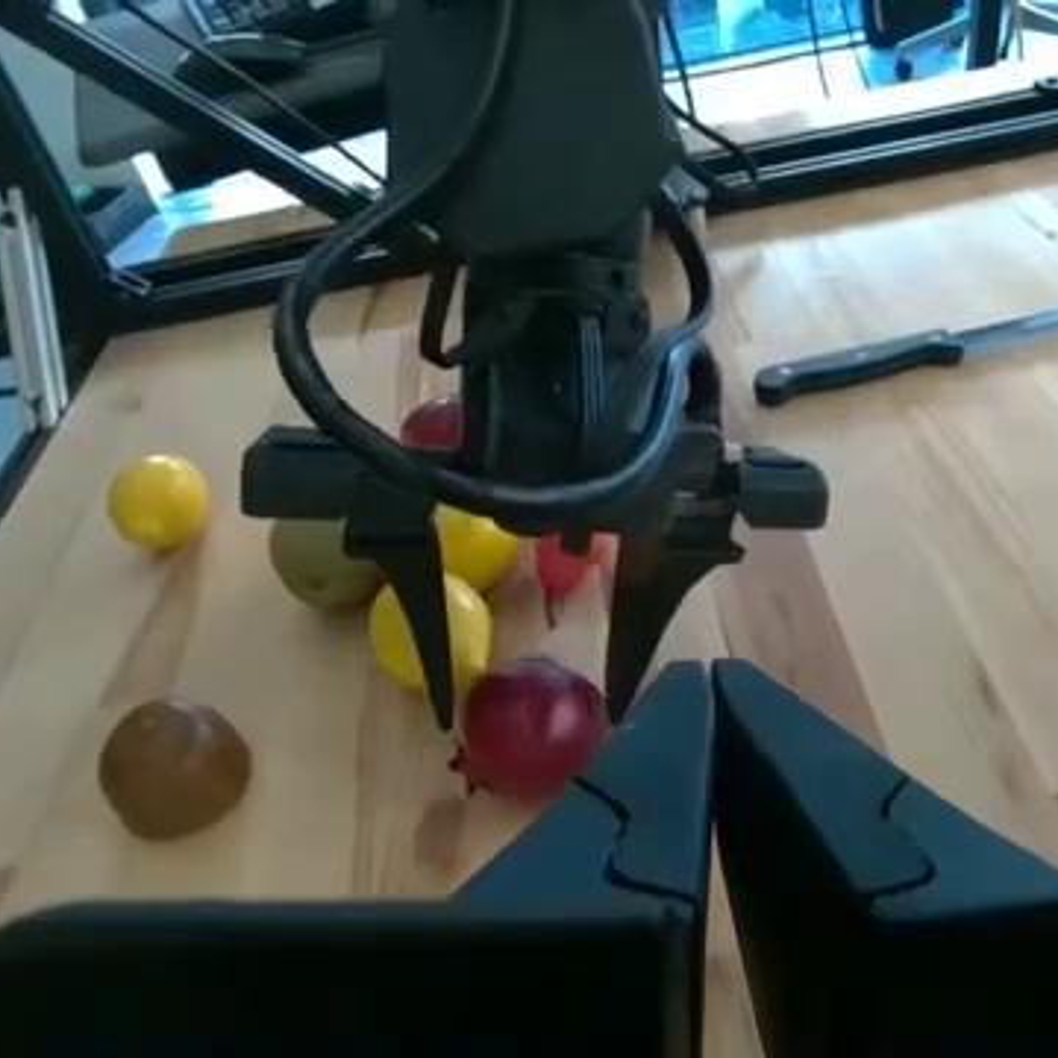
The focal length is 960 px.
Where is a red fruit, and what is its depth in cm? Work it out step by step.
Position in the image: (530, 721)
Edge pixels: (511, 798), (552, 660)
Apparent size = sqrt((552 - 511)^2 + (798 - 660)^2) = 144 px
Physical size ≈ 4.7 cm
Depth = focal length * physical size / apparent size = 960 * 4.7 / 144 = 31.3 cm
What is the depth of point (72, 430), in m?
0.561
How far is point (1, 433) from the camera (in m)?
0.573
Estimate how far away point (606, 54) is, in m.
0.197
